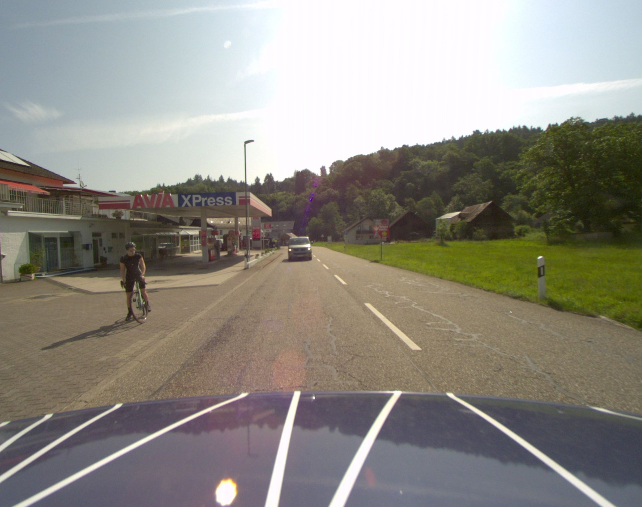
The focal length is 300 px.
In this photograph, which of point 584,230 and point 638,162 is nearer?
point 638,162

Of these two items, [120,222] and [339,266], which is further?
[120,222]

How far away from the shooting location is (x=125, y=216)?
24449 mm

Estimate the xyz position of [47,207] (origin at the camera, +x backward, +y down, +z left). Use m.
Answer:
(-19.62, -3.25, 19.68)

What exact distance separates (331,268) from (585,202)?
3675 centimetres

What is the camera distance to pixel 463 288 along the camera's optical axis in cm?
993

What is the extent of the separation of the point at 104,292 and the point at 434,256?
69.4 feet

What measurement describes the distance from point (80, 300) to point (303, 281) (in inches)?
325

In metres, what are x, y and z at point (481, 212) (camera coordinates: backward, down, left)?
(-56.20, -7.45, -28.67)

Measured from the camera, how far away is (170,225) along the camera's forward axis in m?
32.3

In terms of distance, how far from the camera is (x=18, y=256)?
14.6 metres

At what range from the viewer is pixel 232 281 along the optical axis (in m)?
13.2

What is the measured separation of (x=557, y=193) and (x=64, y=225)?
185 ft

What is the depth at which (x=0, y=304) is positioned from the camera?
991 centimetres

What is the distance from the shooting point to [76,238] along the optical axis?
18949 mm

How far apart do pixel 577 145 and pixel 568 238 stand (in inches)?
458

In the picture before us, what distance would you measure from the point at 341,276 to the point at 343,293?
3.97 meters

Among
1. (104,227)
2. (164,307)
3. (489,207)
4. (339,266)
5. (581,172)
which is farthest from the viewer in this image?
(489,207)

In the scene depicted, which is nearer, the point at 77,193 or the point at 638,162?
the point at 77,193

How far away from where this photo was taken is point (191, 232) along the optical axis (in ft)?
124

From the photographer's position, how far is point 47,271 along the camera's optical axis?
55.5ft

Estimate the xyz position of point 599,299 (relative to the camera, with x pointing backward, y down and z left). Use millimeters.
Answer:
(-8610, 1196, -7355)

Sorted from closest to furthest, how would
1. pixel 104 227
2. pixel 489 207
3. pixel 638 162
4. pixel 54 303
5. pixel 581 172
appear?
pixel 54 303, pixel 104 227, pixel 638 162, pixel 581 172, pixel 489 207
